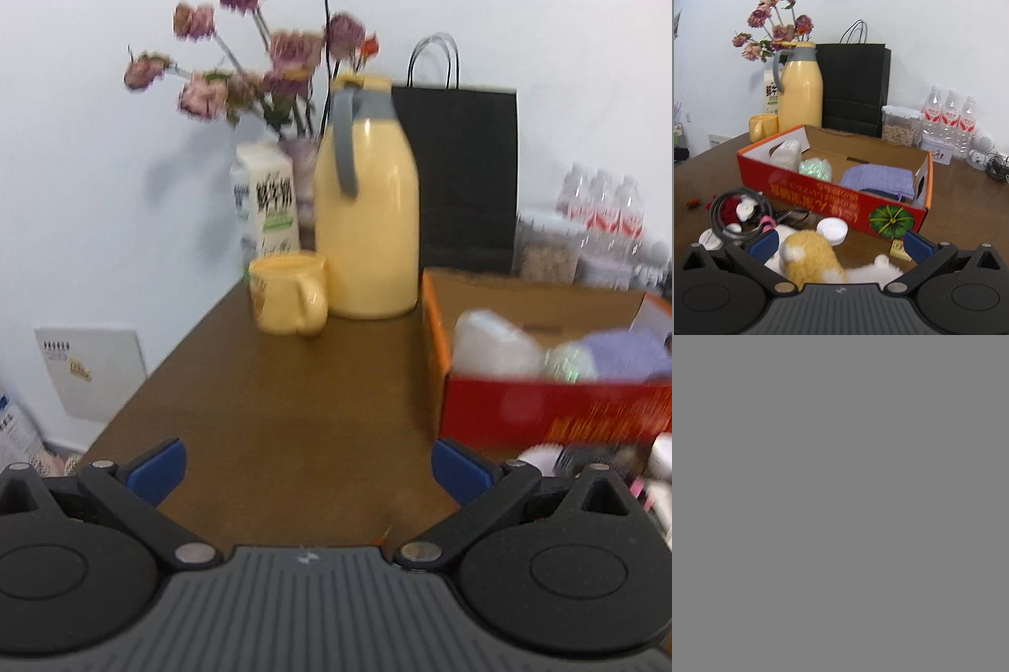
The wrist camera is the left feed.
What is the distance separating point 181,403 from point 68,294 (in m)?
0.769

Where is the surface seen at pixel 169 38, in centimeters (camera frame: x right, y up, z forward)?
(-32.0, 60.7, 54.9)

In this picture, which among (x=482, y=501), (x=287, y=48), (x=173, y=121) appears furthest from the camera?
(x=173, y=121)

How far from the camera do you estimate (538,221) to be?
1.703 ft

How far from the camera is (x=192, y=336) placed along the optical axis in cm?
46.8

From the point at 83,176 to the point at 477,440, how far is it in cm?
92.5

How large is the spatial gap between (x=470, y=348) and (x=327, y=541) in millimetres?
199

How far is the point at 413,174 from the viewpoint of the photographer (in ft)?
1.479

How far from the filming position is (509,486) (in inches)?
3.27

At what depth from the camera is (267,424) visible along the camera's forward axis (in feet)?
1.030

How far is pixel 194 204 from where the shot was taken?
70.8cm

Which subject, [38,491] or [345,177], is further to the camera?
[345,177]

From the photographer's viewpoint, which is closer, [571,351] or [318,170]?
[571,351]

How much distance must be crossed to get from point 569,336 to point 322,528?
0.396 metres

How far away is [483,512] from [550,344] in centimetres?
41.3

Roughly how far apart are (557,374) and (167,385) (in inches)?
14.54

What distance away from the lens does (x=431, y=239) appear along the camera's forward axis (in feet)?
1.914

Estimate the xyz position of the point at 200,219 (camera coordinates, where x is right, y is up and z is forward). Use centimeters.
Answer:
(-27.1, 23.8, 72.2)

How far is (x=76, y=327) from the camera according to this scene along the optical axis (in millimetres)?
875

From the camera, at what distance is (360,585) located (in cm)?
5.1

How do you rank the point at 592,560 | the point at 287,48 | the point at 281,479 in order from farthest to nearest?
the point at 287,48
the point at 281,479
the point at 592,560

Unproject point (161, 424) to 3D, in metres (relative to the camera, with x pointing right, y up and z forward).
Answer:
(-0.154, -0.079, 0.311)

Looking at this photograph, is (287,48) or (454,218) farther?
(454,218)
